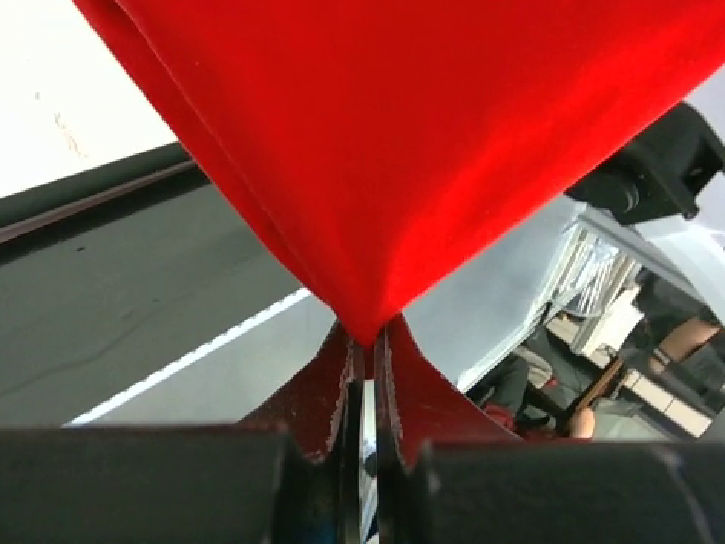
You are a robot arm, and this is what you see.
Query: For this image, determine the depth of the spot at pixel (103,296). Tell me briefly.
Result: Around 11.3 inches.
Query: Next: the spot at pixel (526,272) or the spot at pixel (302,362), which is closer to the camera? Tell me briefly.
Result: That's the spot at pixel (302,362).
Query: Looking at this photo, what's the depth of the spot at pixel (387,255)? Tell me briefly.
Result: Around 5.0 inches.
